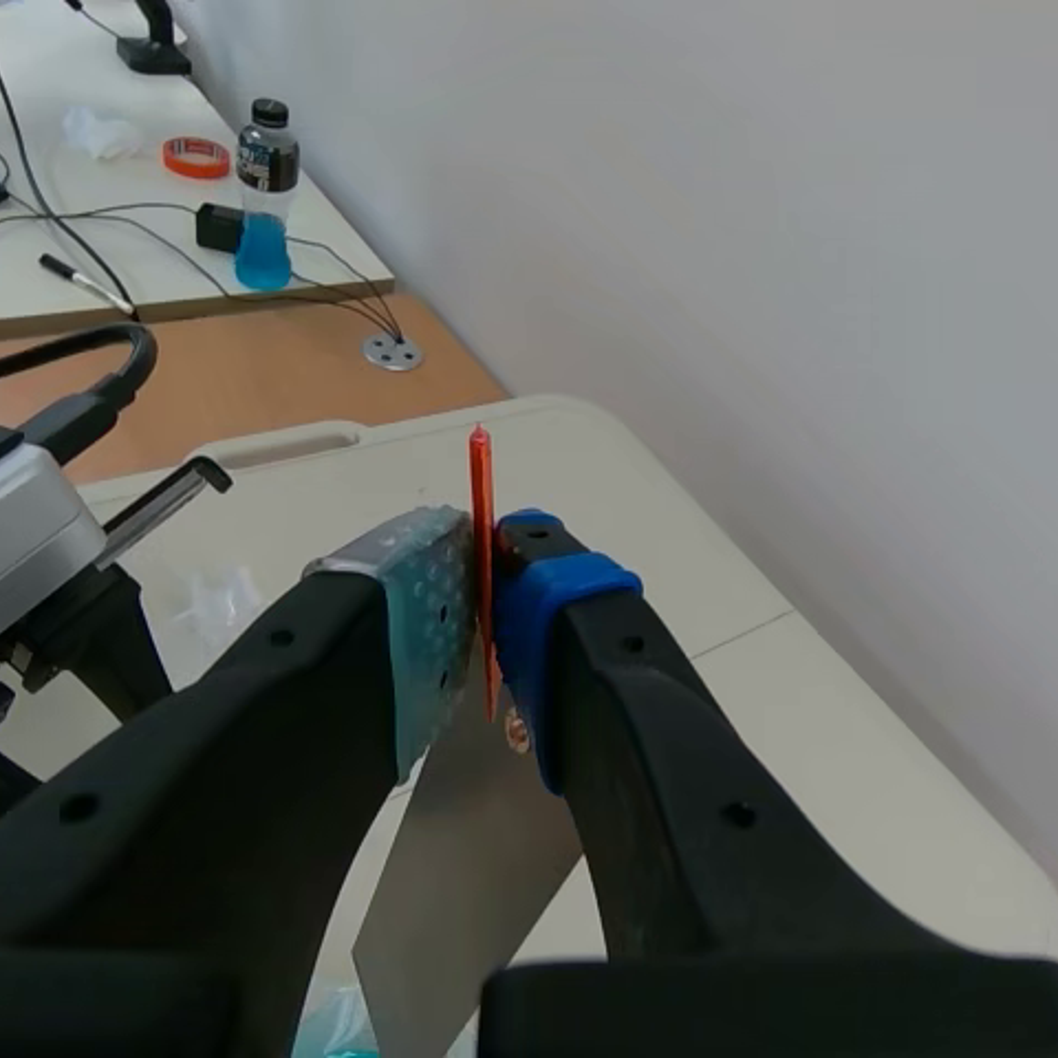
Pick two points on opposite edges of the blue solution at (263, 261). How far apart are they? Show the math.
Actual size ~ 9.1 cm
Edges: (263, 214), (263, 289)
Size in the image = 289 - 214 = 75 px
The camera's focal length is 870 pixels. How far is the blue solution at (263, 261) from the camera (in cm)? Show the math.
Depth = focal length * actual size / size in the image = 870 * 9.1 / 75 = 105.6 cm
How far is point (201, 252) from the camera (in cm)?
110.1
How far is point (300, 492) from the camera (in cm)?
58.0
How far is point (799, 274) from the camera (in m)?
0.71
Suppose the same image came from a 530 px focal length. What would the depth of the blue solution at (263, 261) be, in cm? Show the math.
Depth = focal length * actual size / size in the image = 530 * 9.1 / 75 = 64.3 cm
